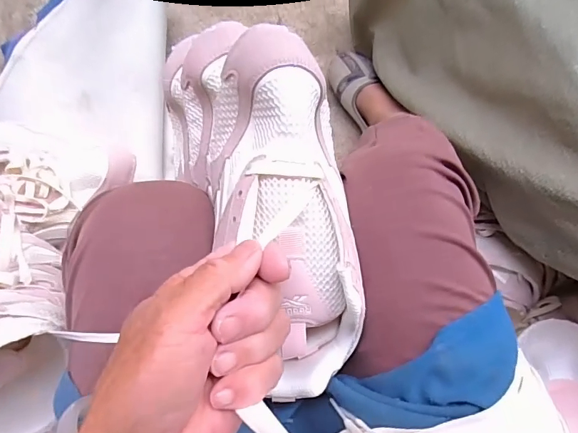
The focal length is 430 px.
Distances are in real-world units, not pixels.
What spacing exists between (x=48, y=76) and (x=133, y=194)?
49.5 cm

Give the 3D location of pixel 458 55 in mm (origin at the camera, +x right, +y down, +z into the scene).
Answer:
(217, -206, 547)

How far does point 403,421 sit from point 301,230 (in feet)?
0.447

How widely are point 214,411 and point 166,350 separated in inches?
1.73

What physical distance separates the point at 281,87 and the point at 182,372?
0.161 m

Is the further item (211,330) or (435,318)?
(435,318)

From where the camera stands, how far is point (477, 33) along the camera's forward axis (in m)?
0.518

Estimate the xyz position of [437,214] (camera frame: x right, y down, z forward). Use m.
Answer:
(0.097, -0.001, 0.280)

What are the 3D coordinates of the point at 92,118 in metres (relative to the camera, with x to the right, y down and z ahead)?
(-0.297, -0.148, 0.646)

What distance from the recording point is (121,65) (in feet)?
2.231

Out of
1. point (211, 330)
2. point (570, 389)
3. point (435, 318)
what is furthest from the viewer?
point (570, 389)

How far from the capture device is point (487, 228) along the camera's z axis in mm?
578

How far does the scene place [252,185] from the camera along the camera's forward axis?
0.817ft

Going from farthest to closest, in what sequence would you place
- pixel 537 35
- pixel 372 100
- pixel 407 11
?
1. pixel 372 100
2. pixel 407 11
3. pixel 537 35

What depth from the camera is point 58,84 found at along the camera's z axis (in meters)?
0.650

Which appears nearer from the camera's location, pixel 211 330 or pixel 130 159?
pixel 211 330

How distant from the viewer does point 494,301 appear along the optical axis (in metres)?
0.288

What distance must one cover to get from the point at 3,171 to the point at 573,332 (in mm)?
694

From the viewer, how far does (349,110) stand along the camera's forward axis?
0.705 metres

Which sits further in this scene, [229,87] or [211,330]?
[229,87]

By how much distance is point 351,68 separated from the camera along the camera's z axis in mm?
711

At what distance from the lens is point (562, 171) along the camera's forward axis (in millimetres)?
437

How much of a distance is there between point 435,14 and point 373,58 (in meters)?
0.144
